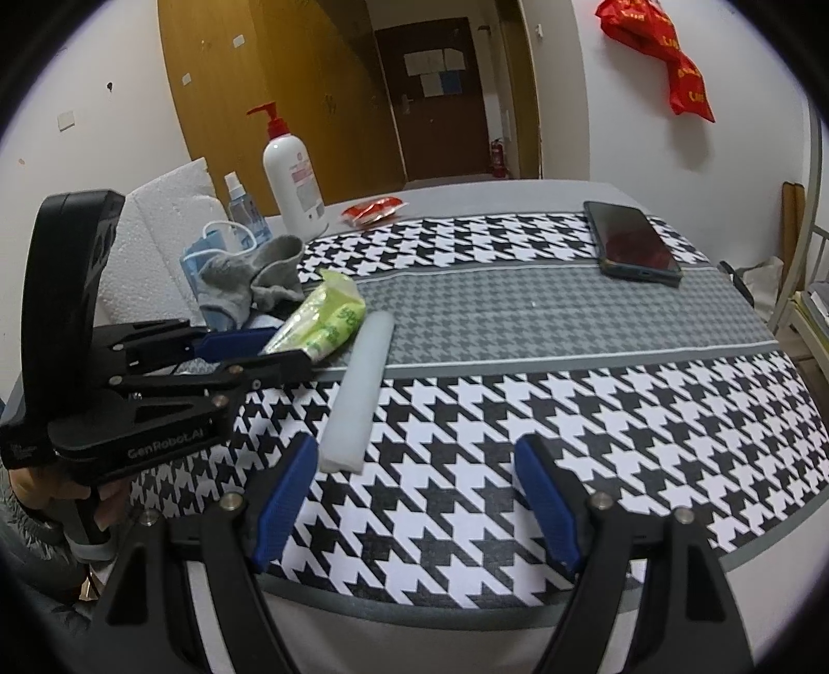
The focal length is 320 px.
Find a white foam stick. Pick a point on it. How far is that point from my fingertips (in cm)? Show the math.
Where the fingertips would meet: at (418, 440), depth ≈ 12.9 cm
White foam stick: at (346, 434), depth ≈ 14.4 cm
Forward = object depth - fingertip depth = 14.4 - 12.9 = 1.5 cm
Right of the fingertips ≈ -3.3 cm
Down from the fingertips ≈ 0.2 cm
Distance = √(forward² + right² + down²) = √(1.5² + (-3.3)² + 0.2²) = 3.6 cm
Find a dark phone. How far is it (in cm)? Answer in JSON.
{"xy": [631, 249], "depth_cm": 21.9}
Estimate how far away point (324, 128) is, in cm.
147.1
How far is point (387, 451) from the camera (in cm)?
14.7
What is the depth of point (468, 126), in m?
2.945
